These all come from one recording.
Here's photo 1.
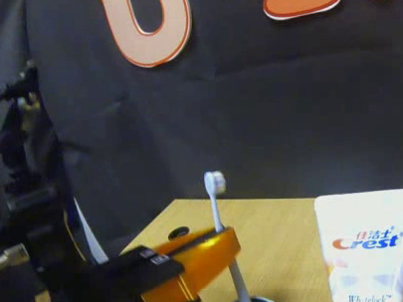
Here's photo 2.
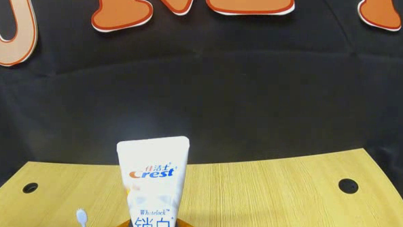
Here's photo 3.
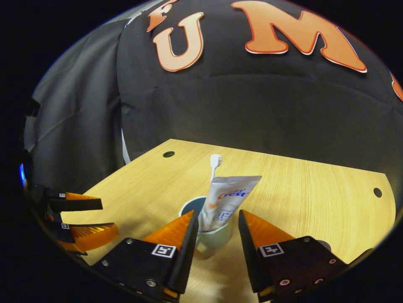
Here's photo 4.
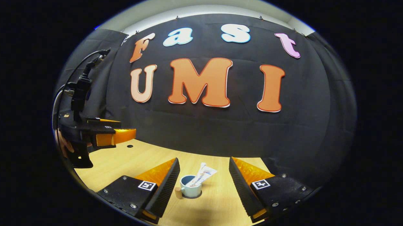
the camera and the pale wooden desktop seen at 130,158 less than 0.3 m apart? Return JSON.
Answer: {"estimate": false}
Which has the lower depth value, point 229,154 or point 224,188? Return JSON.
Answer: {"estimate": "point 224,188"}
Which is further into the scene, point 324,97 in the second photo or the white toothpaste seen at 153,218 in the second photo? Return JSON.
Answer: {"estimate": "point 324,97 in the second photo"}
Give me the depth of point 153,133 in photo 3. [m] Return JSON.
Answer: {"estimate_m": 0.621}
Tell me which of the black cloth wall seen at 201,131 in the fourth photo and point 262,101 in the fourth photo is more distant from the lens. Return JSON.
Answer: {"estimate": "black cloth wall seen at 201,131 in the fourth photo"}
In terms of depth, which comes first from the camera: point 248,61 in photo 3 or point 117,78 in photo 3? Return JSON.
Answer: {"estimate": "point 248,61 in photo 3"}
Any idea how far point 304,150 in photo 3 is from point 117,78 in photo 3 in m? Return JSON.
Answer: {"estimate_m": 0.869}
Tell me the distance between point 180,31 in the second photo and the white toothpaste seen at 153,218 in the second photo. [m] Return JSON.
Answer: {"estimate_m": 0.308}
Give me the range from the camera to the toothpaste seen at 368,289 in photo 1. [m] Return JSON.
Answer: {"estimate_m": 0.102}
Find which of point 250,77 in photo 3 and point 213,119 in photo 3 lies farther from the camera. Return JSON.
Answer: {"estimate": "point 213,119 in photo 3"}
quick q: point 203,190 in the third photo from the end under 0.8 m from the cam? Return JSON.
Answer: {"estimate": true}
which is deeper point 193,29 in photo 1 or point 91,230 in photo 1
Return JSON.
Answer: {"estimate": "point 91,230 in photo 1"}
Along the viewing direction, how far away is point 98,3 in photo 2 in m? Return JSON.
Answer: {"estimate_m": 0.294}
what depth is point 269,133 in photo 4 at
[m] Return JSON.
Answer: {"estimate_m": 0.475}
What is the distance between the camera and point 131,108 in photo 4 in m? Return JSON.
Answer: {"estimate_m": 0.618}
